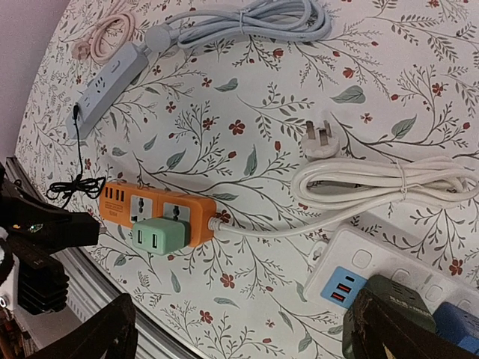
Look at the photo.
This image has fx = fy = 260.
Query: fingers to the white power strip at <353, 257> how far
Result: That's about 143 mm.
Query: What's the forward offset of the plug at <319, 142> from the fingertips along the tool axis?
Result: 141 mm more.
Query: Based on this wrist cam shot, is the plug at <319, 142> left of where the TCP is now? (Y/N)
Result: N
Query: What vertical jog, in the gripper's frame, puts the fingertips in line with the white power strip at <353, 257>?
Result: Shift 58 mm down.
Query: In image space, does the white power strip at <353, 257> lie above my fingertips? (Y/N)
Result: Y.
